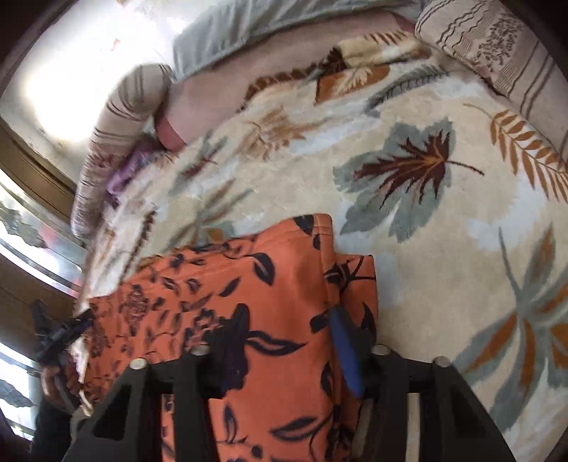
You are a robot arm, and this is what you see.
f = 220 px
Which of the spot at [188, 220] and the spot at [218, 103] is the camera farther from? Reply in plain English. Between the spot at [188, 220] and the spot at [218, 103], the greater distance from the camera belongs to the spot at [218, 103].
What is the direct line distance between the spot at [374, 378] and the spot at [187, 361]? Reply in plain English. The spot at [374, 378] and the spot at [187, 361] sit about 0.069 m from each other.
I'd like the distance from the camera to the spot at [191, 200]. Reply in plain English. From the viewpoint of this photo, the spot at [191, 200] is 0.321 m away.
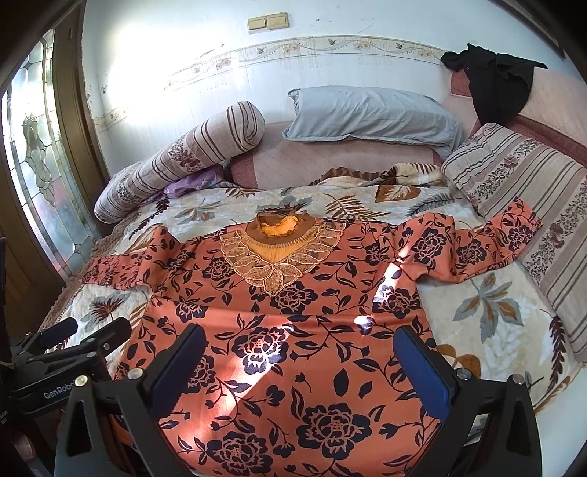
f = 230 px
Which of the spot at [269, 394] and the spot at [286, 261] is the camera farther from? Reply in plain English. Between the spot at [269, 394] and the spot at [286, 261], the greater distance from the camera belongs to the spot at [286, 261].
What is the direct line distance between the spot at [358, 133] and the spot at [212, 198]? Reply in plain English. The spot at [358, 133] and the spot at [212, 198] sit about 0.503 m from each other.
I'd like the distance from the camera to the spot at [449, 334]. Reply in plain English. From the viewpoint of this photo, the spot at [449, 334] is 0.258 m away.
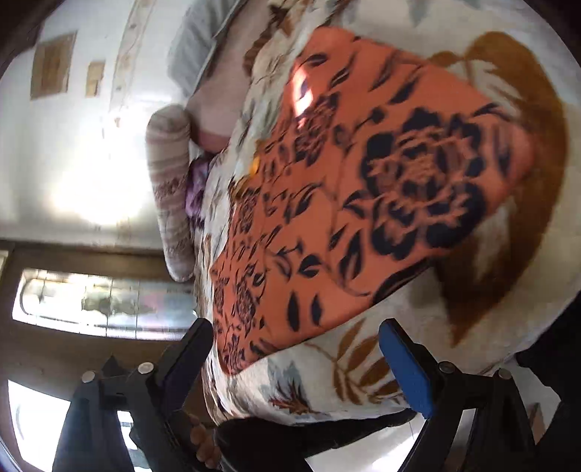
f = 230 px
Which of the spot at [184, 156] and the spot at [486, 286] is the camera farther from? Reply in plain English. Between the spot at [184, 156] and the spot at [486, 286], the greater distance from the camera belongs to the spot at [184, 156].
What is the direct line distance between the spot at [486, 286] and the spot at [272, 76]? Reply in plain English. The spot at [486, 286] and the spot at [272, 76] sit about 0.502 m from each other.
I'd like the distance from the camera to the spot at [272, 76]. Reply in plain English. From the viewpoint of this photo, the spot at [272, 76] is 0.399 m away.
